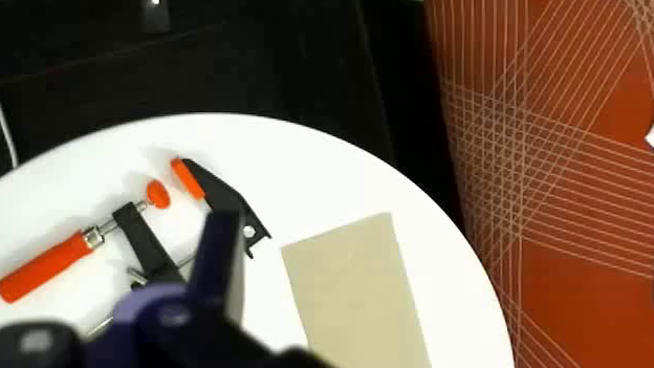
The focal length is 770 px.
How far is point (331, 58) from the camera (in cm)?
140.7
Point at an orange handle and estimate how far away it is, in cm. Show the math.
Pixel: (67, 253)
Edges: (0, 295), (85, 241)
Apparent span = √((85 − 0)² + (295 − 241)²) = 101 px
Physical span ≈ 7.8 cm
Distance from the camera = focal length × physical span / apparent span = 770 × 7.8 / 101 = 59.5 cm
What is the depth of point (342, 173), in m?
0.683
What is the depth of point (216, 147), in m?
0.653
